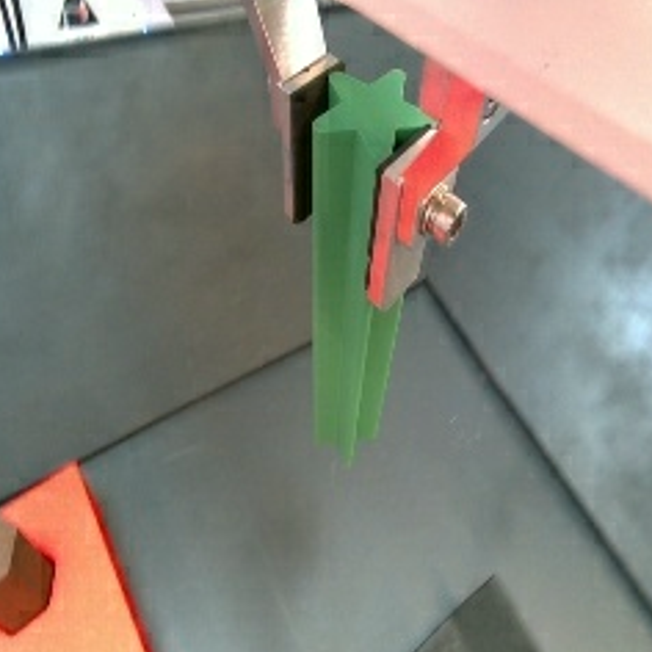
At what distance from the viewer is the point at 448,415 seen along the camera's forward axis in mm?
404

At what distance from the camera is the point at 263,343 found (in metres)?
0.386

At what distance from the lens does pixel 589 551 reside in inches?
14.28

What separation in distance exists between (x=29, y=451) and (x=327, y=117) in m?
0.302

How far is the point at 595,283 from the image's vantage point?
0.385m

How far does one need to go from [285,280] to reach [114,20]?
0.900 ft

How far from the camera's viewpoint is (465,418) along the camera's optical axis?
40.5 centimetres

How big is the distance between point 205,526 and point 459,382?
0.831ft

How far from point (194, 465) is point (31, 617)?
0.424 ft

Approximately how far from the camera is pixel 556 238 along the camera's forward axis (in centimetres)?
40.7

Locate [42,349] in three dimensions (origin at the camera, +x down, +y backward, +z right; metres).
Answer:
(0.013, -0.303, -0.201)

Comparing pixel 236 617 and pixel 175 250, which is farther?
pixel 175 250

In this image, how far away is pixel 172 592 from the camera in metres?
0.298

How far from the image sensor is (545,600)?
13.29 inches

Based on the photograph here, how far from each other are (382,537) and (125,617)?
0.611 ft

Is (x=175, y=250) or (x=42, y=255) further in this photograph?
(x=175, y=250)

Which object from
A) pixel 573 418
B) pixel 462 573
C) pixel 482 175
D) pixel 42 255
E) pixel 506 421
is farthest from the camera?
pixel 482 175

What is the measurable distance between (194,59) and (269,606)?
0.311m

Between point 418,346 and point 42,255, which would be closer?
point 42,255

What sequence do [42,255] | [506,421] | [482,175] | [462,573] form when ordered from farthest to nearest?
[482,175] > [506,421] > [462,573] > [42,255]

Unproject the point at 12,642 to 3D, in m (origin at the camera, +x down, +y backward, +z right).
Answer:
(0.129, -0.230, -0.170)

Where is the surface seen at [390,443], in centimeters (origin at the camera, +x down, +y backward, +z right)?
(7.7, -38.1, 5.7)

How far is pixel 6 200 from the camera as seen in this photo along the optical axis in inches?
11.14
